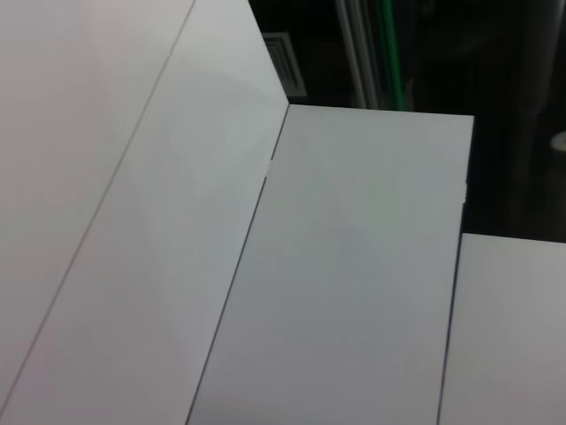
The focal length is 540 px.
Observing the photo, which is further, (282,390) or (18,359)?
(282,390)

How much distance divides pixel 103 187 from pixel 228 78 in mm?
367

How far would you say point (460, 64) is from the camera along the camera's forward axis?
139.75 inches

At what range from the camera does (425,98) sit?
3.869 meters

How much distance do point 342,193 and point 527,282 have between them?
74.5 cm

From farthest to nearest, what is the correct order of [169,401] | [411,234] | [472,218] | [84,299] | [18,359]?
[472,218] → [411,234] → [169,401] → [84,299] → [18,359]

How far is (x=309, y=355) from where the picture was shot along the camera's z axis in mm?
914

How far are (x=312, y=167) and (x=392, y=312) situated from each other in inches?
13.81

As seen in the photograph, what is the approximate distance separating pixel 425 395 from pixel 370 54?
2551mm

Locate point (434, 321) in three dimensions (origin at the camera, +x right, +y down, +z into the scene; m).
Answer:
(0.266, 0.180, 0.916)

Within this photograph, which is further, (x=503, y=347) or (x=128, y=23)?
(x=503, y=347)

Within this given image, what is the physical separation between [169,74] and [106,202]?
0.219 m

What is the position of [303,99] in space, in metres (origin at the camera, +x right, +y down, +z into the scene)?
(0.186, -0.812, 3.773)

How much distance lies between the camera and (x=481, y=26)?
3.271 m

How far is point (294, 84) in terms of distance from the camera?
3.680 meters

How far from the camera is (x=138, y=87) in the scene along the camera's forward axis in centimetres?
70.9

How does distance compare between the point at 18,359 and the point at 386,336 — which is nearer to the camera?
the point at 18,359

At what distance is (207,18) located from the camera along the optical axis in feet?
2.806

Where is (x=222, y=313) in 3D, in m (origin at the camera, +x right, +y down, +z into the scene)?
(-0.099, 0.179, 0.979)

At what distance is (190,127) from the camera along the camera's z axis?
2.738ft

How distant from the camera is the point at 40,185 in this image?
572 millimetres

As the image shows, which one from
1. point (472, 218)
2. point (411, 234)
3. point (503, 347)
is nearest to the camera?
point (411, 234)

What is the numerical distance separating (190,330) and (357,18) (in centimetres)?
245.3
